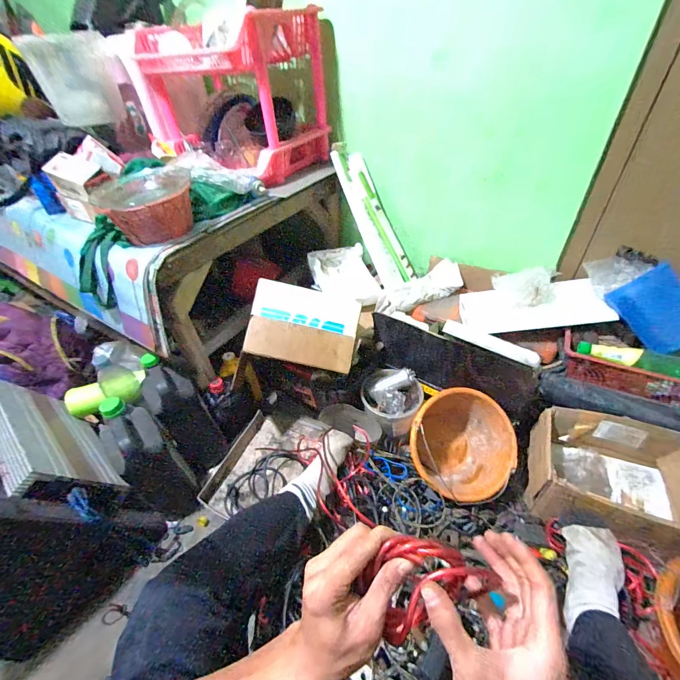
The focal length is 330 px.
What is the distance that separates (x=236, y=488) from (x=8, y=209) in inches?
40.58

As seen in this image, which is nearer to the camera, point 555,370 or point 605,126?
point 605,126

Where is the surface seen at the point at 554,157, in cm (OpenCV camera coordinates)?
(49.7, -42.1, 79.7)

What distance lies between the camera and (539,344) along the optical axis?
898 mm

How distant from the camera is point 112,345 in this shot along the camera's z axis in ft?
3.322

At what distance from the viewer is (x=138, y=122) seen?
3.435 feet

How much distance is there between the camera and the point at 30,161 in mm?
812

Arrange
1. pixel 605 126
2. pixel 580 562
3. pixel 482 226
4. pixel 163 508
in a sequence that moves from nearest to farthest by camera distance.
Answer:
1. pixel 580 562
2. pixel 605 126
3. pixel 163 508
4. pixel 482 226

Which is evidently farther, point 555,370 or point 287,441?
point 287,441

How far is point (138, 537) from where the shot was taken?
800 mm

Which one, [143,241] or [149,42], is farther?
[149,42]

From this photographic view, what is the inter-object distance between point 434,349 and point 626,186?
572mm

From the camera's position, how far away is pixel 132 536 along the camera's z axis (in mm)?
793

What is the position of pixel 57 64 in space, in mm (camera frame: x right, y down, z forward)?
(-732, -711, 863)

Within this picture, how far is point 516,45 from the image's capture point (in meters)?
0.749

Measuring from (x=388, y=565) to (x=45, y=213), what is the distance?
3.983ft

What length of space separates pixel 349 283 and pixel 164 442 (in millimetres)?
717

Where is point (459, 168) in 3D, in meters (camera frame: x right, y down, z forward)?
(0.316, -0.453, 0.904)

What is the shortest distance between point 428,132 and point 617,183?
1.509 ft

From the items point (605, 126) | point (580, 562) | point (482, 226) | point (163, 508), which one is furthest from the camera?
point (482, 226)

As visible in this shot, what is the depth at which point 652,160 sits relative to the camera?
757 millimetres

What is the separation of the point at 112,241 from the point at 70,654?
886mm

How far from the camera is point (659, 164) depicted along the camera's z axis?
2.487 ft
